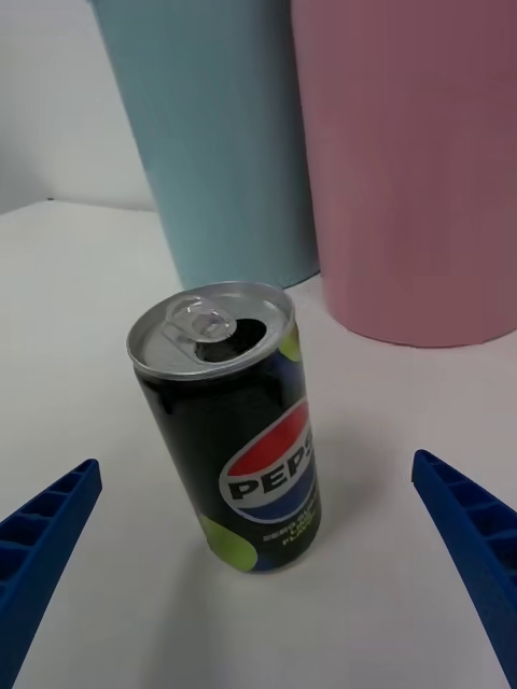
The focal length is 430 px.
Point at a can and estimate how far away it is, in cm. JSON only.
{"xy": [226, 385], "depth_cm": 11.4}
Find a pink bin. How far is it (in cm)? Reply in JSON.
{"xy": [411, 140], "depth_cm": 19.8}
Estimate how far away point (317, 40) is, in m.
0.20
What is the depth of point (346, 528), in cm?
17.5
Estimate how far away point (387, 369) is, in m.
0.25
